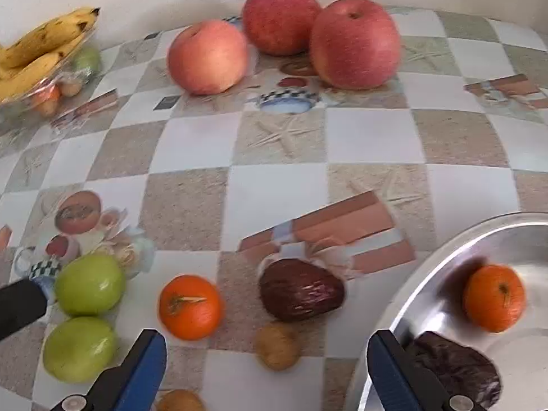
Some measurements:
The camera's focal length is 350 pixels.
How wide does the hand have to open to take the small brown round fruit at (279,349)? 0.019 m
